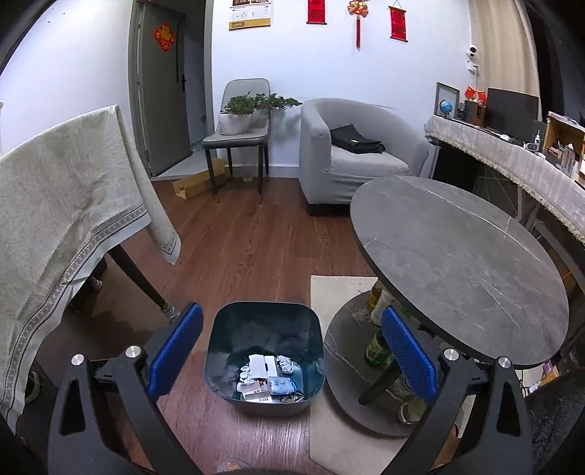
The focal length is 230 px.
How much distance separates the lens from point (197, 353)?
0.631 metres

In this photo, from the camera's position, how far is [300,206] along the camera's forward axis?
1405mm

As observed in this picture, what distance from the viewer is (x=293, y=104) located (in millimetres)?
1305

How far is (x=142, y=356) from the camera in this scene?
6.3 cm

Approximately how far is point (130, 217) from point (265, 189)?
1.292 meters

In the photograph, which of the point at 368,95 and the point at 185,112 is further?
the point at 185,112

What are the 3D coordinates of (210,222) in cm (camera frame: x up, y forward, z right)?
(11.6, 126.1, -47.6)

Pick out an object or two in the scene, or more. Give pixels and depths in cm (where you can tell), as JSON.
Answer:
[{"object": "grey armchair", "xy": [351, 154], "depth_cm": 117.3}, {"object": "cloth-covered table", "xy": [55, 205]}, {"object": "round grey table", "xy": [457, 256], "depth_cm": 24.2}, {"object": "dark teal trash bin", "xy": [264, 322], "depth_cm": 52.2}]

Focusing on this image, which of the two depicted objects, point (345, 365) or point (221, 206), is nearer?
point (345, 365)

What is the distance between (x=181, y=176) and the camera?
6.376 feet

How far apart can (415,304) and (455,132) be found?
5.164ft

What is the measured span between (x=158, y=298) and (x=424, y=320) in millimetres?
740

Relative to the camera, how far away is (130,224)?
1.290ft

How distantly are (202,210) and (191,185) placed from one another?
10.87 inches

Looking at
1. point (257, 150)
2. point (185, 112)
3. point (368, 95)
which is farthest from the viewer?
point (185, 112)

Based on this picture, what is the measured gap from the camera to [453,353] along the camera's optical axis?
0.215 ft

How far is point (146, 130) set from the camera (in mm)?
1694

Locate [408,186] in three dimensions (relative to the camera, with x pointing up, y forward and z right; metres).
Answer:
(0.117, 0.421, 0.249)
